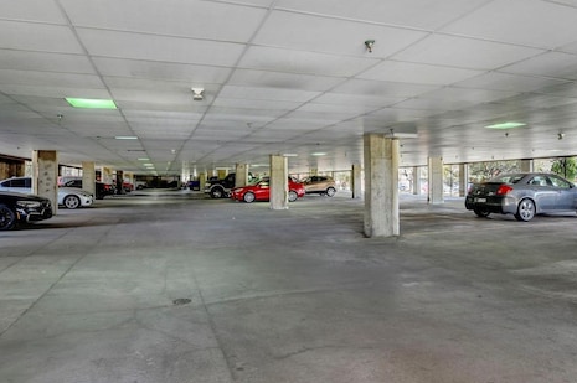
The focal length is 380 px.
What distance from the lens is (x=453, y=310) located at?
13.5 ft

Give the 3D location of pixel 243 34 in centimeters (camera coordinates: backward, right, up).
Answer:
(-371, -44, 157)

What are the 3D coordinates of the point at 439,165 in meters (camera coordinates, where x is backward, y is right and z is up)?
(-21.93, 8.86, 1.54)

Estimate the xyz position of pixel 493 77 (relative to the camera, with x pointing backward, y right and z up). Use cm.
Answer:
(-525, 290, 162)

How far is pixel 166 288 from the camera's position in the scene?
5.04 m

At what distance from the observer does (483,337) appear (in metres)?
3.38

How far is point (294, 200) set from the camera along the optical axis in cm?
2504

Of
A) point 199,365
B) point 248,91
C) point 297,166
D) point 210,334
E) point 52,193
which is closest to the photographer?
point 199,365

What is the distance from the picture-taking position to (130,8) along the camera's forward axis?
3.15 meters

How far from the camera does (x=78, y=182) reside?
2343 centimetres

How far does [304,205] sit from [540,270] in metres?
14.9

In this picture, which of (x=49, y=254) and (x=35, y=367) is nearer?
(x=35, y=367)

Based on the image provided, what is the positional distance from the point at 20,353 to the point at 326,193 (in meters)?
28.3

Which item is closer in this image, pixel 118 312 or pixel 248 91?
pixel 118 312

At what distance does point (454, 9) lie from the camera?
317 centimetres

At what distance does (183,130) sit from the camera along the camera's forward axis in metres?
10.7

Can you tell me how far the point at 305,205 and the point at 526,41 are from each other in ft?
55.1

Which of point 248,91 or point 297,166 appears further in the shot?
point 297,166

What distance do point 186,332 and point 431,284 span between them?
330 centimetres

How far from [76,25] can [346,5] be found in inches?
98.5

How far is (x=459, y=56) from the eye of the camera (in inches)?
172

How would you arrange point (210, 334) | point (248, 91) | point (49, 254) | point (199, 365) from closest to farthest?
point (199, 365) → point (210, 334) → point (248, 91) → point (49, 254)

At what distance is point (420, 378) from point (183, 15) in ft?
11.4
